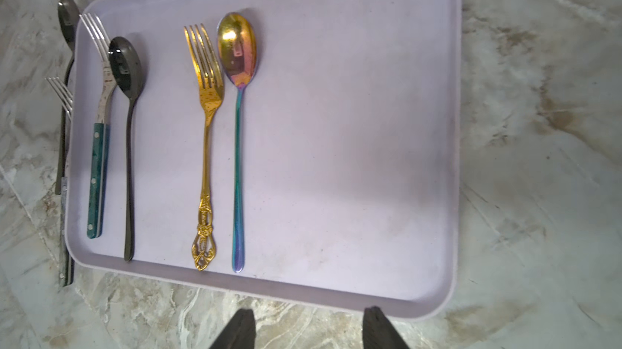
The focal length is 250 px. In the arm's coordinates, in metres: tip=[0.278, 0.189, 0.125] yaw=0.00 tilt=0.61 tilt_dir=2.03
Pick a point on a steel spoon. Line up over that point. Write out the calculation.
Steel spoon: at (237, 38)
Where the gripper would land: (351, 258)
Error right in the image ≈ -0.091 m
Error up in the image ≈ 0.168 m
Image right, in the arm's axes = (cos(yaw), sin(yaw)) = (cos(0.00), sin(0.00)) = (1.000, 0.000)
Image up, in the arm's axes = (-sin(yaw), cos(yaw)) = (0.000, 1.000)
Move = error right · image right + error up · image up = -0.091 · (1.000, 0.000) + 0.168 · (0.000, 1.000) = (-0.091, 0.168) m
Target = tip + move = (0.278, 0.189) + (-0.091, 0.168) = (0.187, 0.357) m
Length of the move = √((-0.091)² + 0.168²) = 0.191 m
Lined up already (within 0.02 m)? 0.191 ≥ 0.02, so no
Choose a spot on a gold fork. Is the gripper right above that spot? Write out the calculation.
Gold fork: at (207, 68)
Where the gripper would land: (351, 258)
Error right in the image ≈ -0.128 m
Error up in the image ≈ 0.155 m
Image right, in the arm's axes = (cos(yaw), sin(yaw)) = (cos(0.00), sin(0.00)) = (1.000, 0.000)
Image up, in the arm's axes = (-sin(yaw), cos(yaw)) = (0.000, 1.000)
Move = error right · image right + error up · image up = -0.128 · (1.000, 0.000) + 0.155 · (0.000, 1.000) = (-0.128, 0.155) m
Target = tip + move = (0.278, 0.189) + (-0.128, 0.155) = (0.150, 0.344) m
Length of the move = √((-0.128)² + 0.155²) = 0.201 m
Lined up (within 0.02 m)? 0.201 ≥ 0.02, so no
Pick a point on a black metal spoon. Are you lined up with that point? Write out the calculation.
Black metal spoon: at (128, 72)
Where the gripper would land: (351, 258)
Error right in the image ≈ -0.216 m
Error up in the image ≈ 0.159 m
Image right, in the arm's axes = (cos(yaw), sin(yaw)) = (cos(0.00), sin(0.00)) = (1.000, 0.000)
Image up, in the arm's axes = (-sin(yaw), cos(yaw)) = (0.000, 1.000)
Move = error right · image right + error up · image up = -0.216 · (1.000, 0.000) + 0.159 · (0.000, 1.000) = (-0.216, 0.159) m
Target = tip + move = (0.278, 0.189) + (-0.216, 0.159) = (0.062, 0.348) m
Length of the move = √((-0.216)² + 0.159²) = 0.268 m
Lined up (within 0.02 m)? 0.268 ≥ 0.02, so no
